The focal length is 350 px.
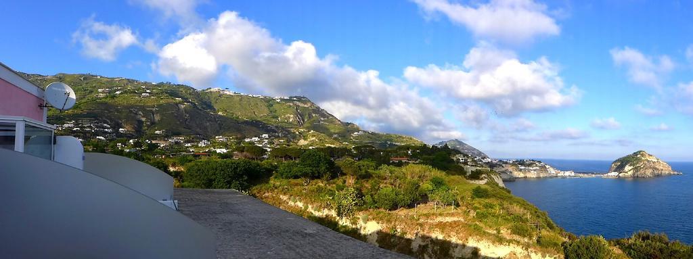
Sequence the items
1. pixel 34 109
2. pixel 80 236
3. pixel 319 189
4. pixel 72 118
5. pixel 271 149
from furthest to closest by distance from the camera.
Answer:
1. pixel 72 118
2. pixel 271 149
3. pixel 319 189
4. pixel 34 109
5. pixel 80 236

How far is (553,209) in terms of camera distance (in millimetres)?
47500

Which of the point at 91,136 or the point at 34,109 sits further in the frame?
the point at 91,136

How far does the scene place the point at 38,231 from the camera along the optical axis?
2084mm

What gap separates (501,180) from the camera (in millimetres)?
59844

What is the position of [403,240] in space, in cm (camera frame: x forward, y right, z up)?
(1845, 302, -586)

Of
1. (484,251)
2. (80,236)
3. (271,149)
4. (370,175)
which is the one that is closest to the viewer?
(80,236)

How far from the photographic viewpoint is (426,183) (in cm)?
2791

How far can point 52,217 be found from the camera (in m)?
2.13

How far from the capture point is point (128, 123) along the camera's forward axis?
7512 centimetres

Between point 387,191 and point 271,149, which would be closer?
point 387,191

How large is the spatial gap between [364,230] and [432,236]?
385cm

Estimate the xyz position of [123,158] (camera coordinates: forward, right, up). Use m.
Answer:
(7.74, -4.94, -0.64)

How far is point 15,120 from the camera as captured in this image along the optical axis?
3.57 meters

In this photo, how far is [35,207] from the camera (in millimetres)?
2098

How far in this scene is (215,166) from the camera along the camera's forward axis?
87.6ft

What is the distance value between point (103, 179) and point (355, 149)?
60469 mm

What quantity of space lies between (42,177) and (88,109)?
87515mm

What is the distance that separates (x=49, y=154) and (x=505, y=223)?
19476 mm

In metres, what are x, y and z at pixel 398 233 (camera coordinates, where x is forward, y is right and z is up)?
(19.00, 2.81, -5.66)

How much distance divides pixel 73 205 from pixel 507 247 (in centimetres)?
1797

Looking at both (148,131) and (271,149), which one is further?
(148,131)

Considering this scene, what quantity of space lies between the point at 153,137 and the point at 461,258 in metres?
68.2
